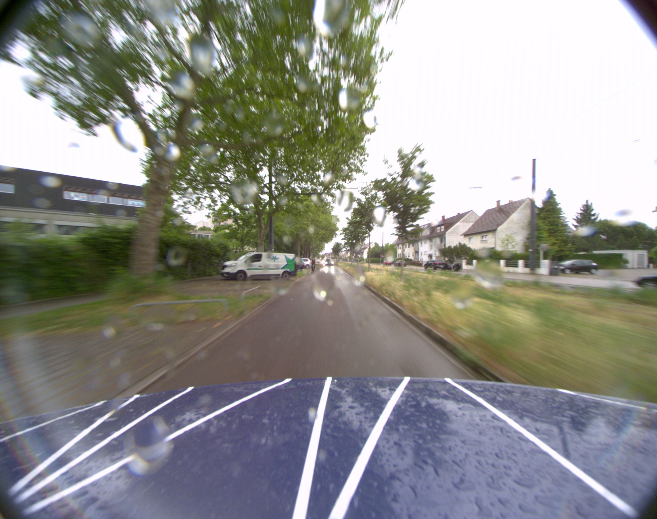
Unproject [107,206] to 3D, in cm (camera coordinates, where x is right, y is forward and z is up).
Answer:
(-3208, 3336, 807)

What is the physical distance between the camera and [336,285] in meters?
14.0

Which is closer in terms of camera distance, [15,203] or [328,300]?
[328,300]

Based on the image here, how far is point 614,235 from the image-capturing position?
43.5 metres

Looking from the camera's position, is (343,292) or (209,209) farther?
(209,209)

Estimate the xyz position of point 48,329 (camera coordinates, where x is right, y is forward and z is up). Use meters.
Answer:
(-5.84, 4.79, -1.40)

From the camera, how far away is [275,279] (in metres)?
17.7

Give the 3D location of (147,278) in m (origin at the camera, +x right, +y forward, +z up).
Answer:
(-5.16, 6.54, -0.46)

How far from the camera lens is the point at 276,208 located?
16.4 metres

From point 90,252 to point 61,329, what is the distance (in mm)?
5843

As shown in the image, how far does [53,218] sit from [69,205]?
77.0 feet

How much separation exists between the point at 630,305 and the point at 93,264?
19888 mm

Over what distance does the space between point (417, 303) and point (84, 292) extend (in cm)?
1167

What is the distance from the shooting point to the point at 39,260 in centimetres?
722

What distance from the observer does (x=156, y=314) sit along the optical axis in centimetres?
597

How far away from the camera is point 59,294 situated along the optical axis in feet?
25.2

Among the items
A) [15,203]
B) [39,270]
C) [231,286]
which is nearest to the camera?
[39,270]

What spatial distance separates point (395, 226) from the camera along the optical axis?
32.5ft

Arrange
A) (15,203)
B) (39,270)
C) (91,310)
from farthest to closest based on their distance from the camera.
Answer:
(15,203), (39,270), (91,310)

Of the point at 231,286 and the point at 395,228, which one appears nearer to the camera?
the point at 395,228

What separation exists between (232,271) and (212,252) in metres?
4.45

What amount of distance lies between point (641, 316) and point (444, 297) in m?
5.80

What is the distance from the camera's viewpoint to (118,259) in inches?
380
